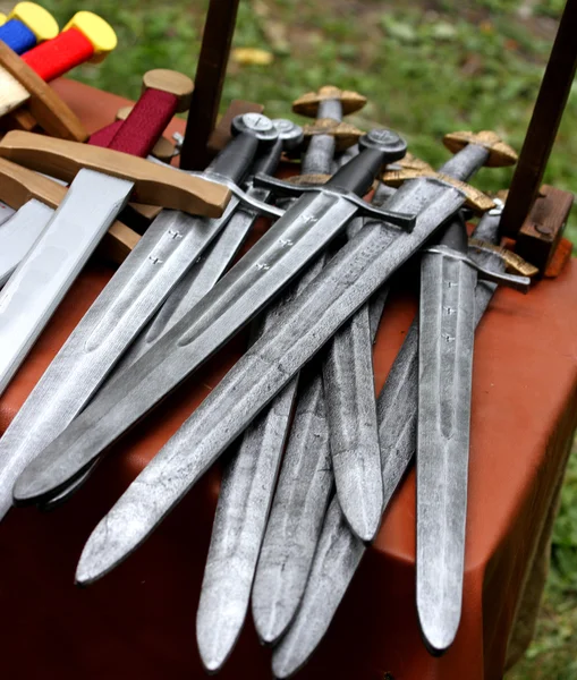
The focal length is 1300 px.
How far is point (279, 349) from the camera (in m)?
1.378
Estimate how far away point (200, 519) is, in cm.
138.4
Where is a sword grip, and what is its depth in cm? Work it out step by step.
Location: (358, 172)
Endpoints: (337, 188), (383, 153)
Size in the image = √((383 − 337)² + (188 − 153)²) = 58 px
Actual size ≈ 7.4 cm
Depth = focal length × actual size / size in the image = 1300 × 7.4 / 58 = 165.9 cm
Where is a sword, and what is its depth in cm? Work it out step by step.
Location: (260, 441)
Endpoints: (210, 668), (332, 87)
Size in the image = √((332 − 210)² + (668 − 87)²) = 594 px
Actual size ≈ 58.3 cm
Depth = focal length × actual size / size in the image = 1300 × 58.3 / 594 = 127.6 cm
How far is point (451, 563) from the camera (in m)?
1.259
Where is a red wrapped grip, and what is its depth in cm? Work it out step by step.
Location: (59, 54)
Endpoints: (31, 67), (90, 41)
Size in the image = √((90 − 31)² + (67 − 41)²) = 64 px
Actual size ≈ 9.0 cm
Depth = focal length × actual size / size in the image = 1300 × 9.0 / 64 = 182.8 cm
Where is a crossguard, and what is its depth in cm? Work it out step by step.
Location: (348, 196)
Endpoints: (254, 178), (415, 221)
Size in the image = √((415 − 254)² + (221 − 178)²) = 167 px
Actual size ≈ 20.2 cm
Depth = focal length × actual size / size in the image = 1300 × 20.2 / 167 = 157.2 cm
